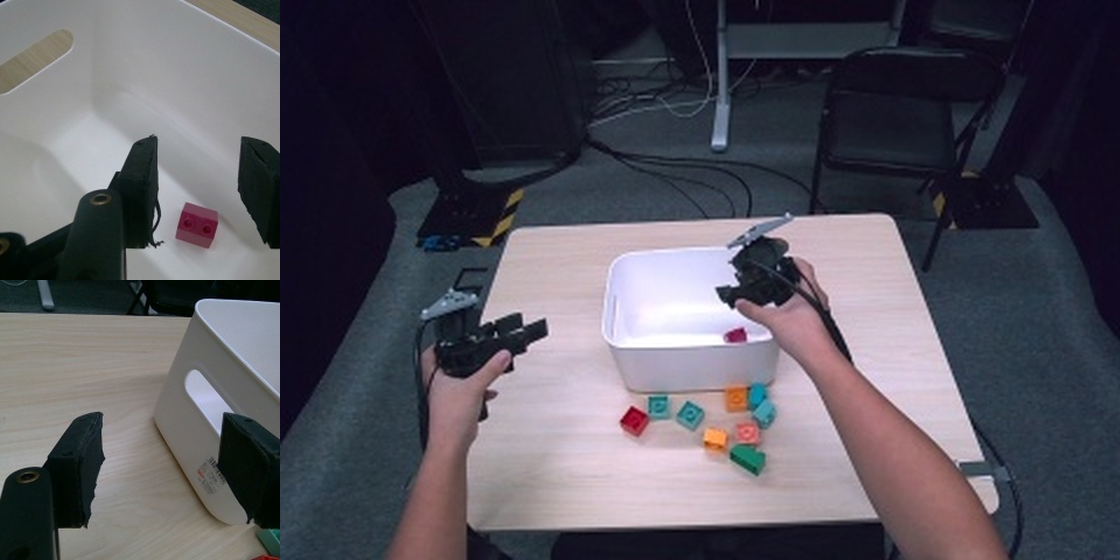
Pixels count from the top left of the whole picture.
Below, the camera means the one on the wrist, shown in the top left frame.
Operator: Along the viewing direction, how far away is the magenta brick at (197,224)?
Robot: Approximately 8.7 in
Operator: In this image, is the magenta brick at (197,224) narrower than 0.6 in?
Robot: No
